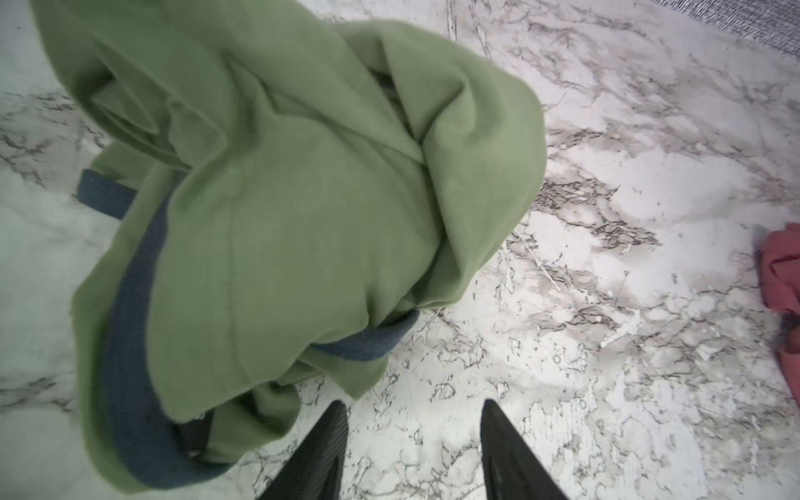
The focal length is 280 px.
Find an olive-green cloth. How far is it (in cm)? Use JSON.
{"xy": [351, 144], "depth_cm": 9.4}
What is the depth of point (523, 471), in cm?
6.4
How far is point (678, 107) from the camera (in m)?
0.30
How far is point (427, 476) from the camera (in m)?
0.16
